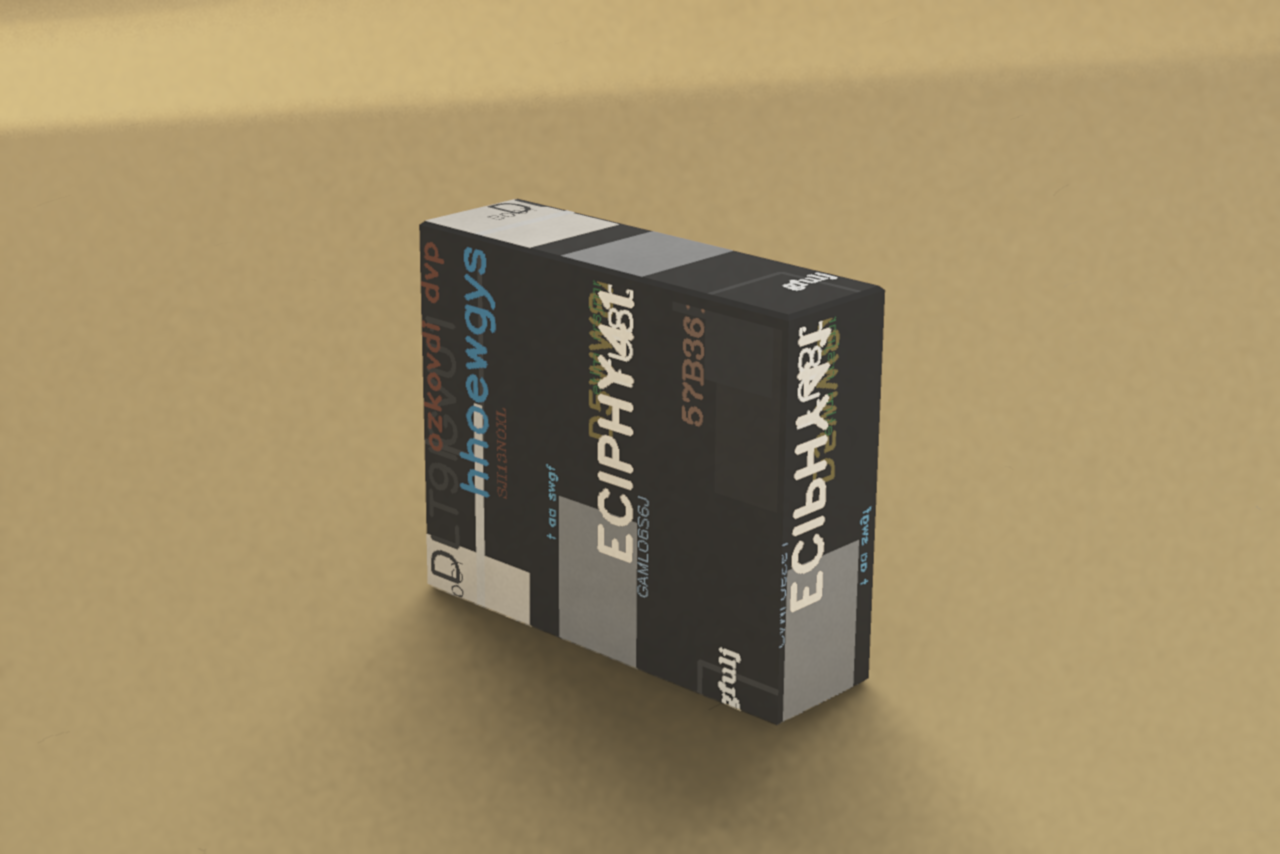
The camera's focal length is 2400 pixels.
spatial distance the spot at pixel (699, 245) to the box seen at (654, 449) = 4.0 centimetres
camera-to-box seen at (654, 449) distance = 42.6 centimetres
the spot at pixel (1162, 22) camera distance = 112.1 centimetres
